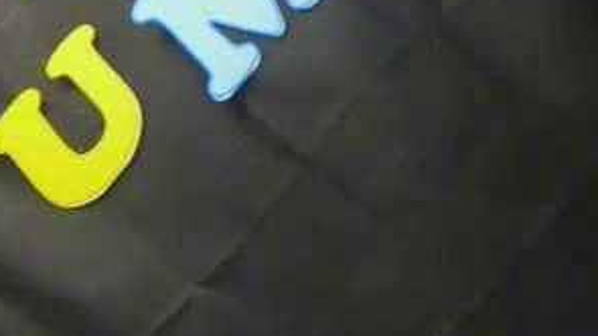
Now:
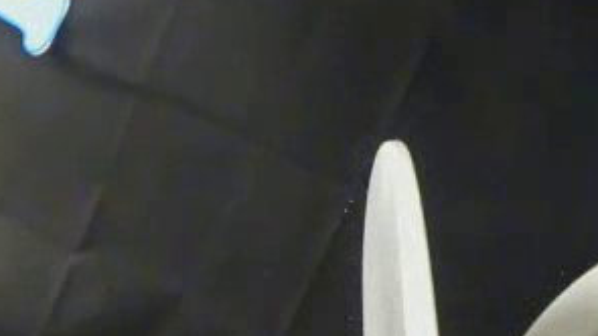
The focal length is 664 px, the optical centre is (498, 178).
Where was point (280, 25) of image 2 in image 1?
[450, 131]
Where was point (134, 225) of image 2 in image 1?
[260, 280]
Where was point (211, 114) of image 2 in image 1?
[364, 198]
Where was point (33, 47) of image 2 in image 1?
[215, 92]
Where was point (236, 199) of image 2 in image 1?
[363, 281]
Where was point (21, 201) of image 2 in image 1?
[162, 226]
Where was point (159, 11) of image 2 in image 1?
[340, 92]
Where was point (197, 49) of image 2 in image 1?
[367, 136]
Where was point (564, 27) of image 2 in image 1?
out of view
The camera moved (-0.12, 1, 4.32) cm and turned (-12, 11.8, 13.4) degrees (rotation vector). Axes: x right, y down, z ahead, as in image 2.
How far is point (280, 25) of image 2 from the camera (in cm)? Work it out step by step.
Same point in image 1: (450, 131)
Lens distortion: too large to triangulate
Depth by eye ≈ 99.3 cm
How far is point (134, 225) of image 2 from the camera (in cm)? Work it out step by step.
Same point in image 1: (260, 280)
Lens distortion: too large to triangulate
Depth by eye ≈ 93.4 cm
